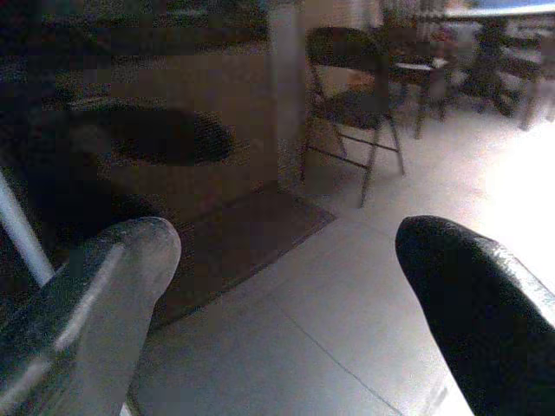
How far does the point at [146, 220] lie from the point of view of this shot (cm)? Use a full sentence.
Relative to the camera, the point at [146, 220] sits at a depth of 9.6 centimetres.
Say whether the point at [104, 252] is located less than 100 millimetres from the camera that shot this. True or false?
True
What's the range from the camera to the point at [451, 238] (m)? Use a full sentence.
From the viewpoint of this photo, the point at [451, 238] is 0.081 metres away.
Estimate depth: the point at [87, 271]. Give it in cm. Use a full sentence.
In this image, the depth of the point at [87, 271] is roughly 6.4 centimetres.
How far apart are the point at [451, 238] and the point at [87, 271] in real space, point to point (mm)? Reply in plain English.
Straight-line distance, the point at [451, 238] to the point at [87, 271]: 77 millimetres.
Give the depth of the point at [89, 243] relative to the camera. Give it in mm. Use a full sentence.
The point at [89, 243] is at a depth of 75 millimetres.
